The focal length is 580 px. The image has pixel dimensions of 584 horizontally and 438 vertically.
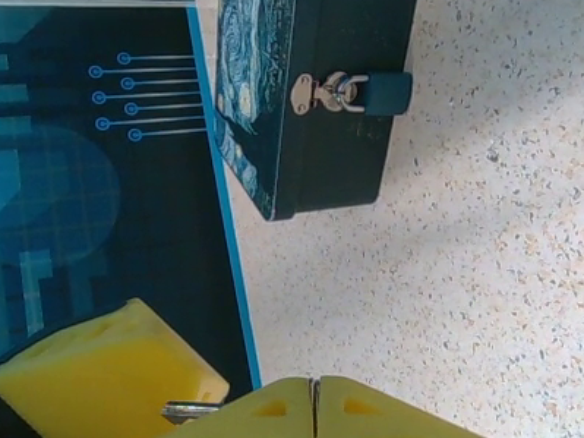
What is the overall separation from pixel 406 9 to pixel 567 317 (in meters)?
0.178

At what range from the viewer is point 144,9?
0.806 metres

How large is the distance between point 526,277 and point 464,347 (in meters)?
0.066

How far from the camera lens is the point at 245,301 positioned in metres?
0.735

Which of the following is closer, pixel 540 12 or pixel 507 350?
pixel 540 12

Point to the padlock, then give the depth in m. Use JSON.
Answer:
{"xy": [388, 94], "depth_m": 0.320}

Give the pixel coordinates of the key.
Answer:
(186, 412)

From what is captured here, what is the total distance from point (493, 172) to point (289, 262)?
0.295 metres

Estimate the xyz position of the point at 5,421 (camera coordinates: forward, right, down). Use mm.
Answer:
(146, -72, 50)

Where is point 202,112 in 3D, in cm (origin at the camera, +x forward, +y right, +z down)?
(80.3, -12.5, -15.0)

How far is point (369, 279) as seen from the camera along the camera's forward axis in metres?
0.398

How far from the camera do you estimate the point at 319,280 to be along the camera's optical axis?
1.575 feet

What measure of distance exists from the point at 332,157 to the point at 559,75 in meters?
0.143

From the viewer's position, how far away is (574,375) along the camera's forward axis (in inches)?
9.49

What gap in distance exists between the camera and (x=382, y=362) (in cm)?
39.5

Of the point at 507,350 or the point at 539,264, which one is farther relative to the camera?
the point at 507,350

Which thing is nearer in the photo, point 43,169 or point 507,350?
point 507,350

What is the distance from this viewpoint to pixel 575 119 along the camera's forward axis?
223mm

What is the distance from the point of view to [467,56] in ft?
0.906
